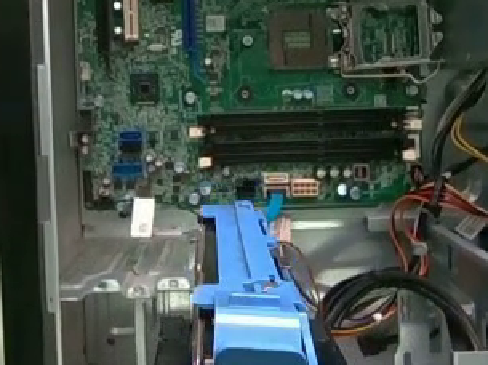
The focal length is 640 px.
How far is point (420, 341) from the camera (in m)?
0.408
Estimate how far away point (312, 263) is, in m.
0.464
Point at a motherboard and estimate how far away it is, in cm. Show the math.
Location: (258, 36)
Edge pixels: (75, 41), (435, 36)
Apparent size = sqrt((435 - 75)**2 + (41 - 36)**2) = 360 px
True size ~ 24.9 cm
Depth = focal length * true size / apparent size = 640 * 24.9 / 360 = 44.3 cm
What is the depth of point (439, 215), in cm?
41.4
